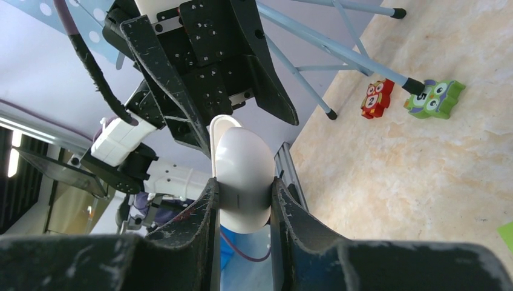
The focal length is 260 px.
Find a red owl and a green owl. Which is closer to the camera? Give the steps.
Red owl: pixel (376, 101), depth ≈ 46.7 cm
Green owl: pixel (433, 103), depth ≈ 35.3 cm
Comparison: 35.3 < 46.7
Closer to the camera: green owl
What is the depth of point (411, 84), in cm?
37.6
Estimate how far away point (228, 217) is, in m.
0.089
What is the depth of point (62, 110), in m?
0.782
